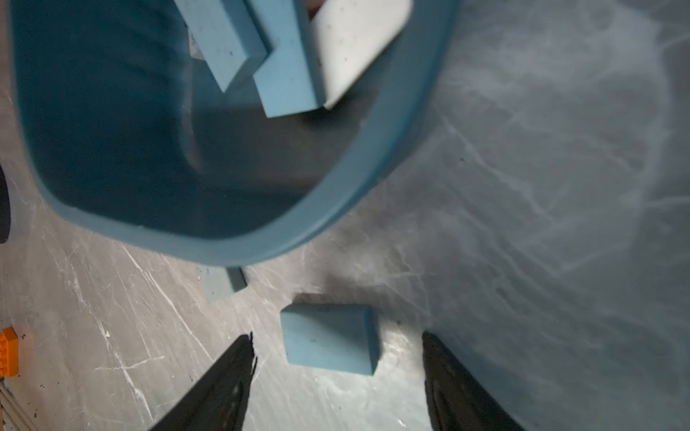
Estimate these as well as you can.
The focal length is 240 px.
lateral correction for the blue eraser located at (330, 338) (centimetres; use signs: + is right) = -0.4
remaining stroke from the gripper tips to the blue eraser located at (330, 338) (centimetres) = 0.9
